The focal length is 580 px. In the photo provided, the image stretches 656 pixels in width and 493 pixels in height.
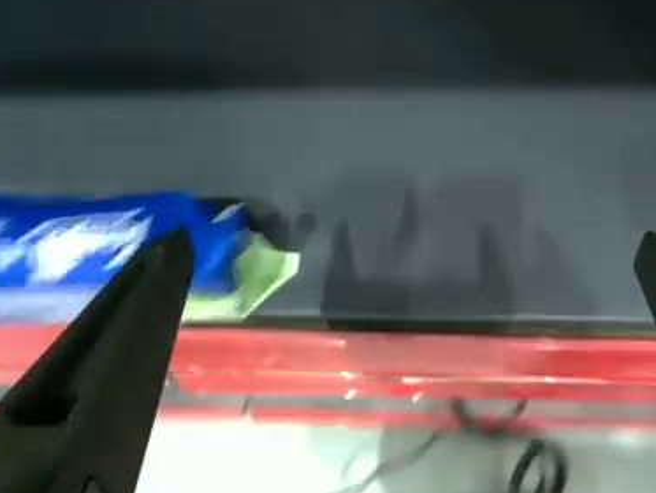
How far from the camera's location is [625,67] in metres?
0.322

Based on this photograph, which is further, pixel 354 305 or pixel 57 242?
pixel 354 305

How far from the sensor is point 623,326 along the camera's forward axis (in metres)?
0.280

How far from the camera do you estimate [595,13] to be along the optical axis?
33.4 cm

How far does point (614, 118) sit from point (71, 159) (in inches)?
11.99

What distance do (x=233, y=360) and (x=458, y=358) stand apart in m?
0.118

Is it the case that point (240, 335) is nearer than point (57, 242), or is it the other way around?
point (57, 242)

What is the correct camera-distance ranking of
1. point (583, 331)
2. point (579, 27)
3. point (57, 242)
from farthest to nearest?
point (579, 27) → point (583, 331) → point (57, 242)

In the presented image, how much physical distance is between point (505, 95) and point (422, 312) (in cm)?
13.3

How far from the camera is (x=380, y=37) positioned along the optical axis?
1.131ft

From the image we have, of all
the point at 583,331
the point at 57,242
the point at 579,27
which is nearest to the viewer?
the point at 57,242

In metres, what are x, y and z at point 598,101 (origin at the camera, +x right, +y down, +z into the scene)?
(0.153, -0.081, 0.318)

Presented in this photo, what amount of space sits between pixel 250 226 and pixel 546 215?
0.158m

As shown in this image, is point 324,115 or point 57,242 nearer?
point 57,242

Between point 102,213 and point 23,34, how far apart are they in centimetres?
21.5

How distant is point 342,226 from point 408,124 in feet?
0.230

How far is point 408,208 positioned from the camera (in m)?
0.312

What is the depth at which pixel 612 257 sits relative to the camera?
29.1 centimetres

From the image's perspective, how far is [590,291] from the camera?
287 mm

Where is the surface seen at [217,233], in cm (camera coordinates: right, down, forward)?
(-3.7, -0.4, 20.7)

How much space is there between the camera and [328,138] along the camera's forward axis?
0.330m

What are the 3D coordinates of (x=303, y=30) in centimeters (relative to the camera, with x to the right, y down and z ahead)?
(-1.3, -12.6, 35.2)

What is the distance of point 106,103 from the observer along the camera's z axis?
35.1 cm
